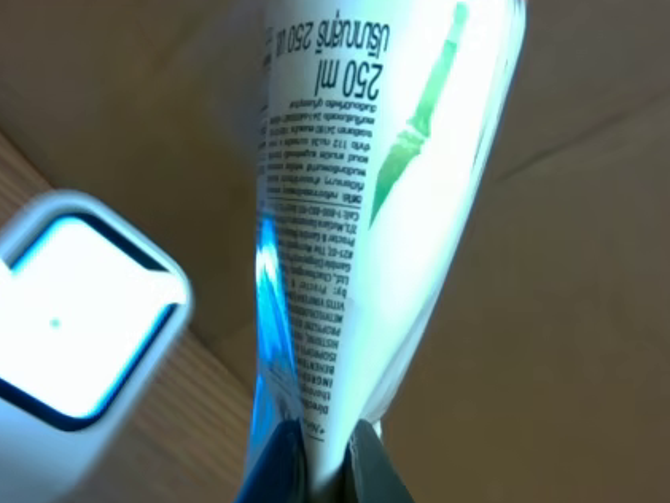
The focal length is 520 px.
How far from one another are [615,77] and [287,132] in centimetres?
17.6

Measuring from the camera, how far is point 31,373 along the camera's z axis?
209 millimetres

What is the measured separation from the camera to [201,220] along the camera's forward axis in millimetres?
314

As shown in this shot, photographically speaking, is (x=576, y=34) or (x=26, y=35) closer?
(x=576, y=34)

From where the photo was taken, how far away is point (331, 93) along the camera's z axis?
0.084 m

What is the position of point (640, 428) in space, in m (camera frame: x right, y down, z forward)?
(0.173, 0.100, 0.292)

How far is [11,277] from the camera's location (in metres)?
0.212

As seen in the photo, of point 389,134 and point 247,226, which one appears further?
point 247,226

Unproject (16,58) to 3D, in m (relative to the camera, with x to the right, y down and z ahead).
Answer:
(-0.186, -0.113, 0.298)

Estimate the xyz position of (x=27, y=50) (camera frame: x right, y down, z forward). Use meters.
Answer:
(-0.177, -0.116, 0.293)

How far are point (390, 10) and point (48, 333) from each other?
0.201 metres

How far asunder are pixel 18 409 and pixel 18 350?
0.077 ft

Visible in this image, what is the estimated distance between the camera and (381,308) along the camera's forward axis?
0.279 ft

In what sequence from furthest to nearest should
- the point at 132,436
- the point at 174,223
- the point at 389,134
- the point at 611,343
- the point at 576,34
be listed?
the point at 174,223 → the point at 132,436 → the point at 611,343 → the point at 576,34 → the point at 389,134

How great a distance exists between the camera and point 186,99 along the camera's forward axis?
27.5cm

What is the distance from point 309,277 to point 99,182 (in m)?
0.283

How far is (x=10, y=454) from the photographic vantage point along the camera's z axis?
0.668 feet

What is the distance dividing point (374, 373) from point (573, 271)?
0.204m

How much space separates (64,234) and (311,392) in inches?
7.37

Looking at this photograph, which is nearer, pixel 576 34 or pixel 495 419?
pixel 576 34

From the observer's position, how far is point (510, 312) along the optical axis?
0.279 meters

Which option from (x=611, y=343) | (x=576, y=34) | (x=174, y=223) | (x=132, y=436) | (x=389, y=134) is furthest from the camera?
(x=174, y=223)

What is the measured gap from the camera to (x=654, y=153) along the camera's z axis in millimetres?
216
